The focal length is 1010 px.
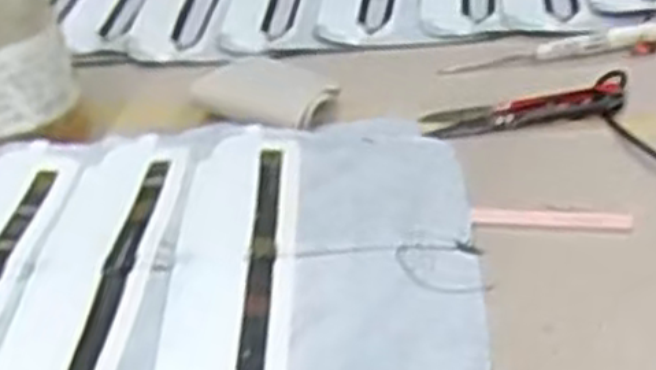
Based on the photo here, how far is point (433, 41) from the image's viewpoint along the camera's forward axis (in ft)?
1.96

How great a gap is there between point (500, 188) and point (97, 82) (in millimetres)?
279

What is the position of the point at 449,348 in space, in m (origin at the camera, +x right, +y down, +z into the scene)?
(0.048, 0.064, 0.398)

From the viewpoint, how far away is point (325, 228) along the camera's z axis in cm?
46.2

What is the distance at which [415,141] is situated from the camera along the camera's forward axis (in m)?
0.52

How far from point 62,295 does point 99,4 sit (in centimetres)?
30.1

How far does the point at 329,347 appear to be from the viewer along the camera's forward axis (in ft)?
1.33

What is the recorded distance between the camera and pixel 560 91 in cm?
52.0

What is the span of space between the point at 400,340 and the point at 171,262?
0.367 ft

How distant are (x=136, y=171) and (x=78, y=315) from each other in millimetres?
93

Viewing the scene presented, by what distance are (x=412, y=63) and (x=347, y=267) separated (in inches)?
7.18

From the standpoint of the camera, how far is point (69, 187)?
50.1 cm

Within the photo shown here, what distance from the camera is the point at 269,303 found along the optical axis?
1.410ft

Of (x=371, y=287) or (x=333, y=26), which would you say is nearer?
(x=371, y=287)

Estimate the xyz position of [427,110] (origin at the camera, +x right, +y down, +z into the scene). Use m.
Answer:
(0.054, -0.040, 0.544)

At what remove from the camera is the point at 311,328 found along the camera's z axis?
0.42 m

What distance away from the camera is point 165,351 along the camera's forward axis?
16.20 inches

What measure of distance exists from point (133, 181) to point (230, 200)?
0.06 meters

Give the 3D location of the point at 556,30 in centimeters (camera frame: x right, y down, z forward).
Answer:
(13.3, -9.0, 57.7)

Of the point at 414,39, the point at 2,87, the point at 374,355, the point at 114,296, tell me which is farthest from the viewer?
the point at 414,39

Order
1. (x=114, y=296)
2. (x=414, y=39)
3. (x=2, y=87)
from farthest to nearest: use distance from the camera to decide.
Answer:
1. (x=414, y=39)
2. (x=2, y=87)
3. (x=114, y=296)

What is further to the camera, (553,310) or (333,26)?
(333,26)

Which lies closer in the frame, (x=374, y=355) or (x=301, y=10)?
(x=374, y=355)
